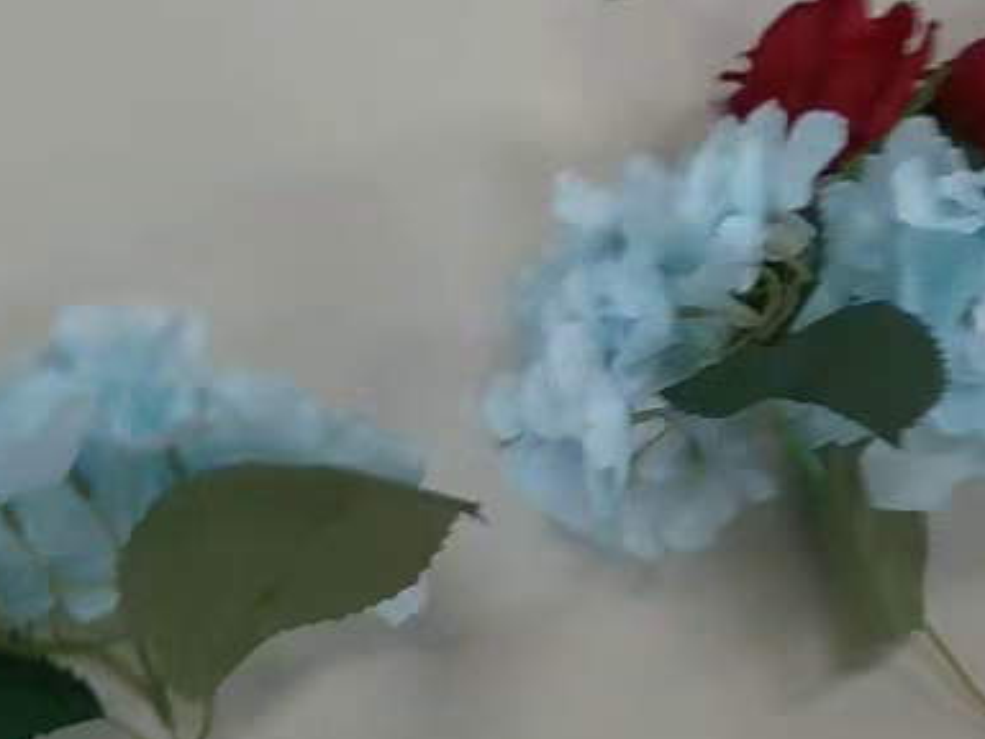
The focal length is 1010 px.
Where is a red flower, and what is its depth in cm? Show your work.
Pixel: (834, 50)
Edges: (765, 35), (912, 98)
Apparent size = sqrt((912 - 765)^2 + (98 - 35)^2) = 160 px
Real size: about 6.4 cm
Distance = focal length * real size / apparent size = 1010 * 6.4 / 160 = 40.4 cm
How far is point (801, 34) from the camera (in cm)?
39.7
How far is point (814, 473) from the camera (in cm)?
41.7
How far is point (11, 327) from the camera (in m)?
0.313
